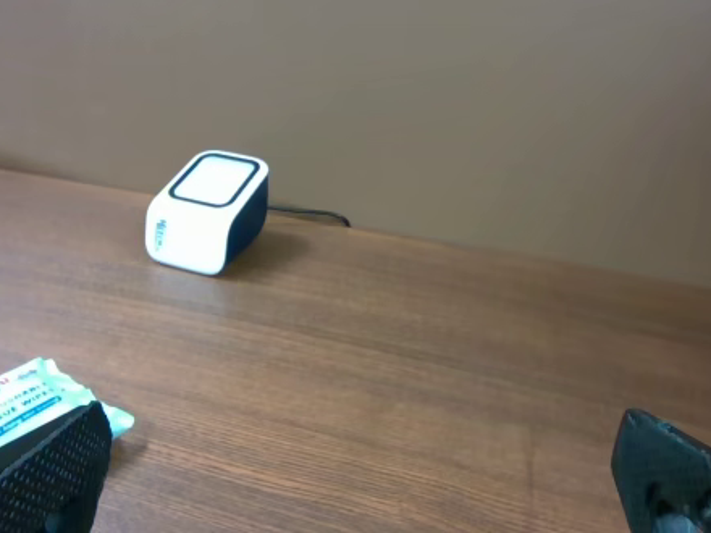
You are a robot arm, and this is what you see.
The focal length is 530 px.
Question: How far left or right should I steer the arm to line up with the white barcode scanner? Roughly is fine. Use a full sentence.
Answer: To be in line with the white barcode scanner, the fingertips should slide 6 inches to the left.

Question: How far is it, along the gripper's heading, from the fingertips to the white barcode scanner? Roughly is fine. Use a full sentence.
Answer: Along where the gripper points, the separation between its tips and the white barcode scanner is 15 inches.

